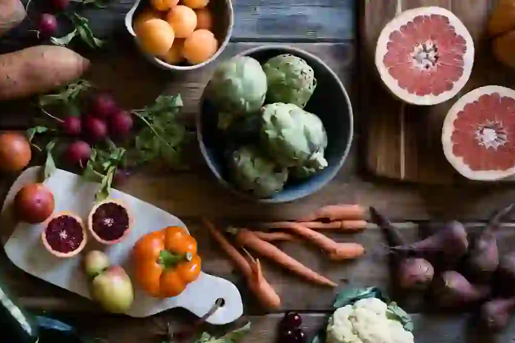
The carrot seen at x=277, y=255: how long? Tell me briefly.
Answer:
That's around 14.7 cm.
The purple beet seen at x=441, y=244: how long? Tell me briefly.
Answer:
That's around 9.3 cm.
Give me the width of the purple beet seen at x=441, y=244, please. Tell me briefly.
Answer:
It's about 4.3 cm across.
